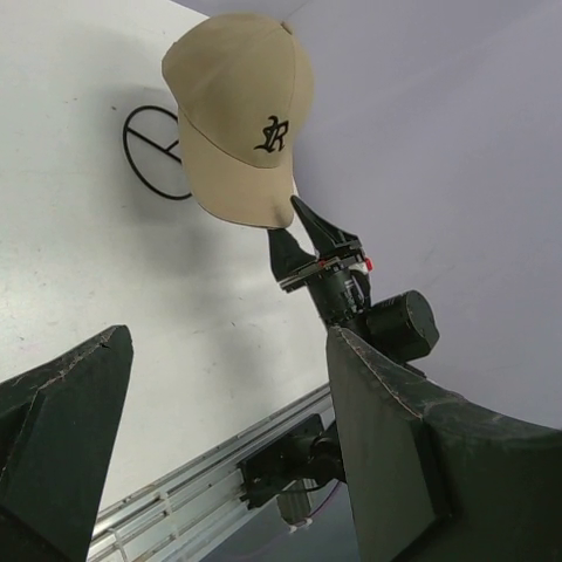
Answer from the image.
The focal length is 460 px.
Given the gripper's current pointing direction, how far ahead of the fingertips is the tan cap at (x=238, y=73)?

15.9 inches

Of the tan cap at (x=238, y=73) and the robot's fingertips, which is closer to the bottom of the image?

the robot's fingertips

